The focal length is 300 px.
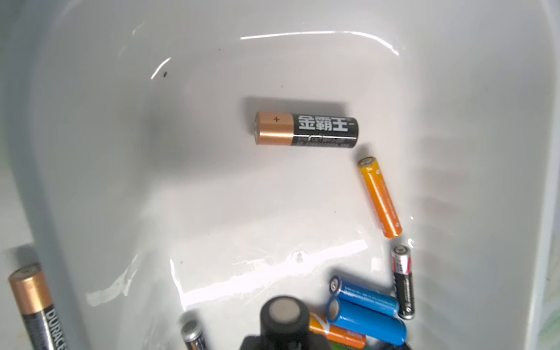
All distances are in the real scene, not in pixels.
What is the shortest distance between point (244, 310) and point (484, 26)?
15.8 cm

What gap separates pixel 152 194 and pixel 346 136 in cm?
9.2

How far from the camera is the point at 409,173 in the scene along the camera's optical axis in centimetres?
16.2

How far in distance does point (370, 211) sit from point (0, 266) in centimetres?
17.6

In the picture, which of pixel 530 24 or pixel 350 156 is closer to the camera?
pixel 530 24

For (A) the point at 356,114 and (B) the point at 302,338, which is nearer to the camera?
(B) the point at 302,338

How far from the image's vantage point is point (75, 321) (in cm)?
8.7

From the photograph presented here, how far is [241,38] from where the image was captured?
0.13 metres

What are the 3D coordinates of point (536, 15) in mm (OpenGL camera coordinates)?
(77, 45, -89)

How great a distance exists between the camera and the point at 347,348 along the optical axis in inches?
6.90

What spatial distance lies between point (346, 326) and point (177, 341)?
0.09 metres

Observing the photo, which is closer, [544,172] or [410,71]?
[544,172]

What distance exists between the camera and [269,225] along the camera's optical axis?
0.500 ft

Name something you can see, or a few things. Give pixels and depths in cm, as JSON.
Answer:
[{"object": "gold-and-black battery", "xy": [305, 129], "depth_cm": 13.3}, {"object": "black battery", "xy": [282, 349], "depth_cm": 7.9}]

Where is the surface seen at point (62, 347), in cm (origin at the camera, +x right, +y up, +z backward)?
(-10.0, -7.4, -14.2)

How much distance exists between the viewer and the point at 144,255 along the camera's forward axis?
0.473ft

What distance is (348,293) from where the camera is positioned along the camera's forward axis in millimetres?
164

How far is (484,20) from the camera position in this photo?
0.337 ft
